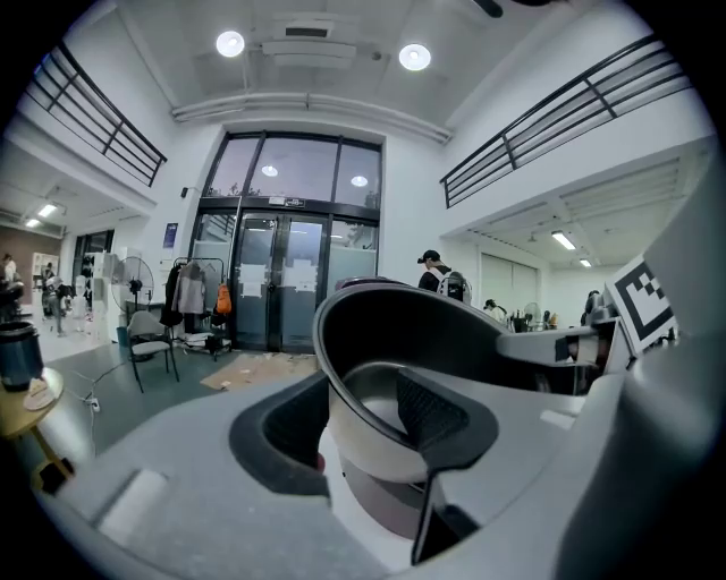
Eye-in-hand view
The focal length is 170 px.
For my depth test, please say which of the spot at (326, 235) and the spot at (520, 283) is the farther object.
The spot at (520, 283).
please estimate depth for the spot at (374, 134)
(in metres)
About 2.81m.
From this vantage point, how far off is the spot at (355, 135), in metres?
About 2.86m.
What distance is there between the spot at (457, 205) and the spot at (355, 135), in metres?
About 2.51m.
